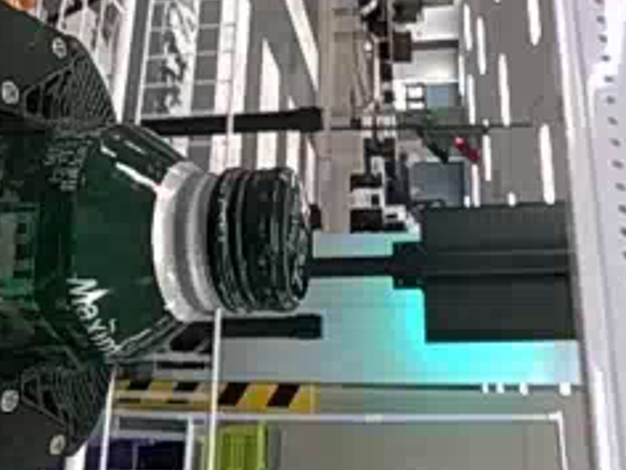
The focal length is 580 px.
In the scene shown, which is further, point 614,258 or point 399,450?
point 399,450

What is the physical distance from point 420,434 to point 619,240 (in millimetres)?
1397

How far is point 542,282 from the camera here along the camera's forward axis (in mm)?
1118

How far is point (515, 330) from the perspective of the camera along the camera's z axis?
114.4cm

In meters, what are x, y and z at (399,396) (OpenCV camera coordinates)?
(0.257, 0.483, 1.703)

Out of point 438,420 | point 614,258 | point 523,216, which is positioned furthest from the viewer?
point 438,420

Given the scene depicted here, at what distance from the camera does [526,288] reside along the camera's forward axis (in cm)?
111.7

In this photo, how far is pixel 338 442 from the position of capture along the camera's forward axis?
169.3 cm

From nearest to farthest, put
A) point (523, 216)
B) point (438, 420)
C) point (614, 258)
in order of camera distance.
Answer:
point (614, 258)
point (523, 216)
point (438, 420)

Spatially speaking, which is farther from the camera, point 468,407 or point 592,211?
point 468,407

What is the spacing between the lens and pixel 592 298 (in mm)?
371

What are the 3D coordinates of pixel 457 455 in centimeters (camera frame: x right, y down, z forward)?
(41.0, 62.6, 161.3)

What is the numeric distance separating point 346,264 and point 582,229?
2.479 feet

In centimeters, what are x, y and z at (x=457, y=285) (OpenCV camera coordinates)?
(28.5, 10.0, 112.9)

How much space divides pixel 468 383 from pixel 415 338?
20.3 cm

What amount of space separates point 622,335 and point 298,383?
149.6 cm

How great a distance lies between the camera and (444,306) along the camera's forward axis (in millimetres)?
1152

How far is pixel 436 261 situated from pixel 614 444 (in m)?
0.761

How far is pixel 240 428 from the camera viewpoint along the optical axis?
59.00 inches

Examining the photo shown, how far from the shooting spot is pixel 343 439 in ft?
5.545

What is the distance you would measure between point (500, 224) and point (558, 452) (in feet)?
2.655

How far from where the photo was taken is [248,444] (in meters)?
1.479
